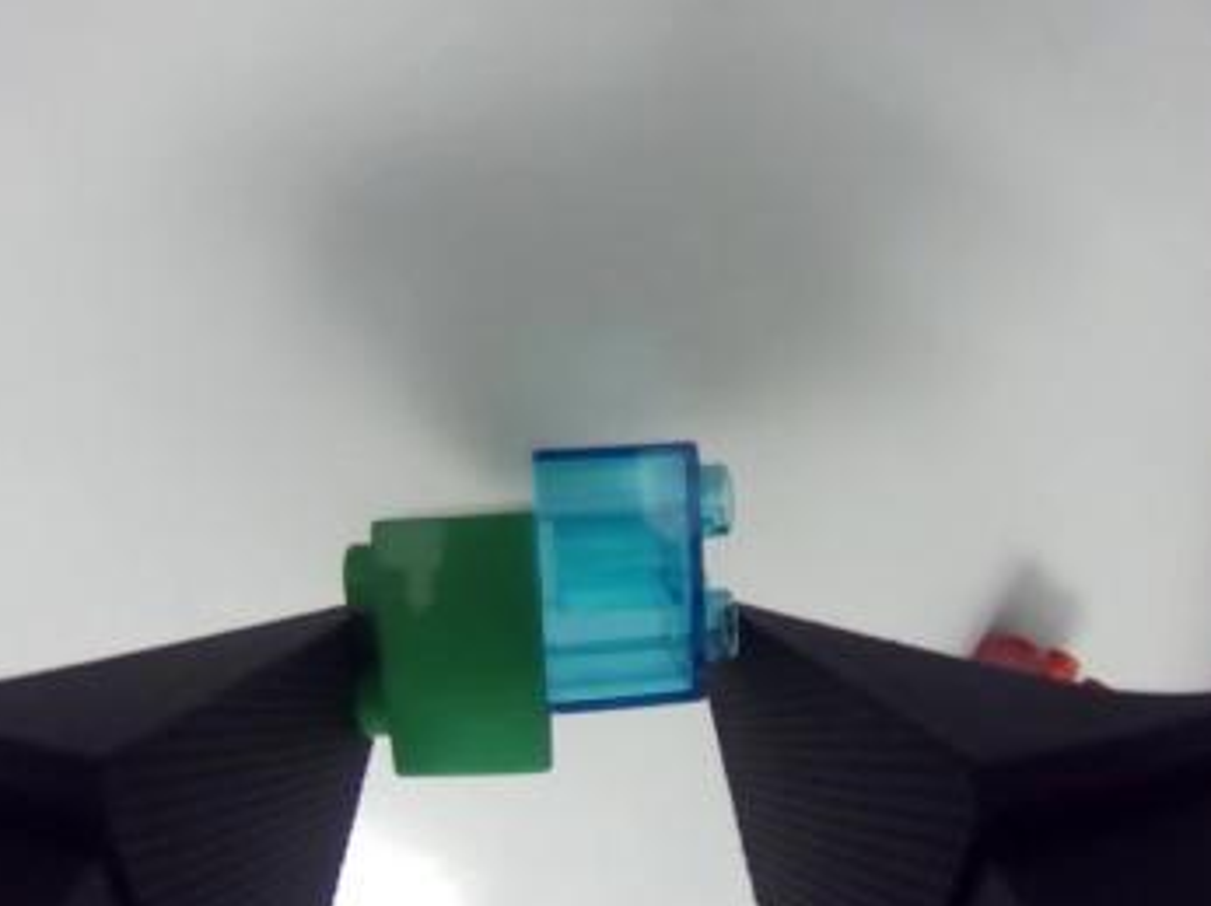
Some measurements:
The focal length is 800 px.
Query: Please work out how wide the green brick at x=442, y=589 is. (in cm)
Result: roughly 2.2 centimetres
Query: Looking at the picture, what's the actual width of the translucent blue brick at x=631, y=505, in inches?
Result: roughly 0.9 inches
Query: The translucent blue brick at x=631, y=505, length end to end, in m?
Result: roughly 0.036 metres
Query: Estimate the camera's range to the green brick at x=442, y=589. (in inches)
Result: roughly 4.2 inches
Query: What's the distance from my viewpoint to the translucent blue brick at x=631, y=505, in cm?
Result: roughly 10.9 centimetres
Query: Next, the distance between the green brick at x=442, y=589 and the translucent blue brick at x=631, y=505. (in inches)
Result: roughly 1.1 inches
